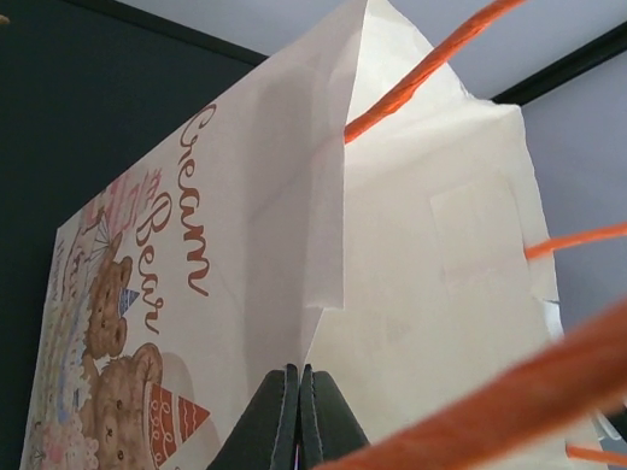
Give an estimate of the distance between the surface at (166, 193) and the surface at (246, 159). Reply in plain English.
The estimated distance from the surface at (246, 159) to the surface at (166, 193) is 45 mm.
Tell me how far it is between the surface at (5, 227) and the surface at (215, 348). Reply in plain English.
Between the surface at (5, 227) and the surface at (215, 348), the distance is 255 mm.
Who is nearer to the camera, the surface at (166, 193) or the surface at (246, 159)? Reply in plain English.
Looking at the surface at (166, 193) and the surface at (246, 159), the camera sits closer to the surface at (246, 159).
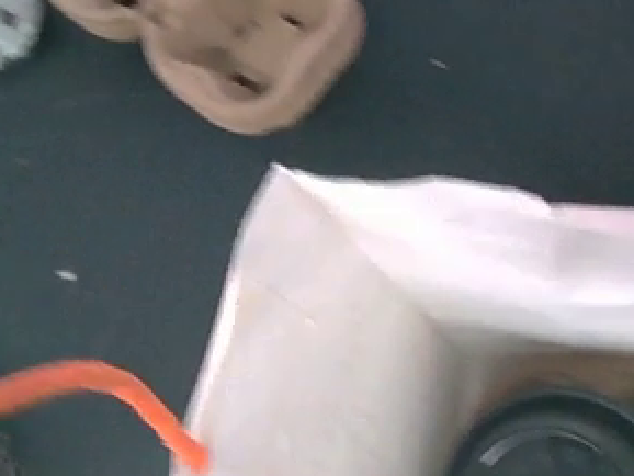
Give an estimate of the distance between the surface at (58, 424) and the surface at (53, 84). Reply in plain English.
The estimated distance from the surface at (53, 84) to the surface at (58, 424) is 218 mm.
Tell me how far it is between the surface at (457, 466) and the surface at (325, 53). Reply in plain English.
Between the surface at (457, 466) and the surface at (325, 53), the distance is 230 mm.
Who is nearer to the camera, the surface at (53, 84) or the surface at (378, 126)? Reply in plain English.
Looking at the surface at (53, 84) and the surface at (378, 126), the camera sits closer to the surface at (378, 126).
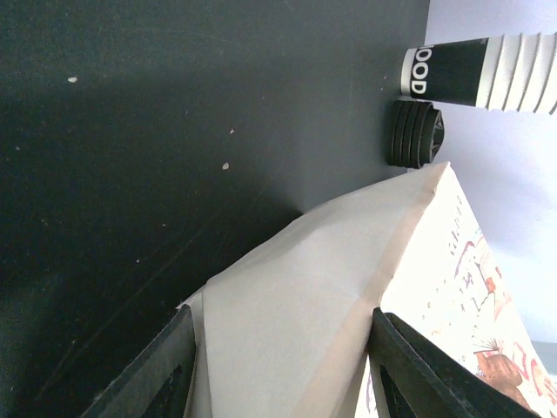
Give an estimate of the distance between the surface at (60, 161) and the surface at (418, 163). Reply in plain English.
The estimated distance from the surface at (418, 163) to the surface at (60, 161) is 428 mm.
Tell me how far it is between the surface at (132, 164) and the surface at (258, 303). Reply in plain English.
Between the surface at (132, 164) and the surface at (258, 303), the distance is 68 mm.
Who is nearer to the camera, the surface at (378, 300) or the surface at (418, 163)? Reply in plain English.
Looking at the surface at (378, 300) and the surface at (418, 163), the camera sits closer to the surface at (378, 300).
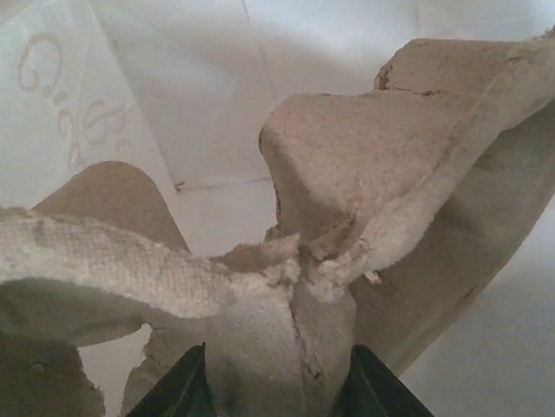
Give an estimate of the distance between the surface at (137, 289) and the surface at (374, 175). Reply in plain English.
The estimated distance from the surface at (374, 175) to the surface at (137, 289) is 49 mm.
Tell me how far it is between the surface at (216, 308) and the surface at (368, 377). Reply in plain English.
Between the surface at (216, 308) and the surface at (368, 377), the distance is 29 mm.
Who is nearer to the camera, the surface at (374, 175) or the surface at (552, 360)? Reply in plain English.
Looking at the surface at (374, 175) and the surface at (552, 360), the camera sits closer to the surface at (374, 175).
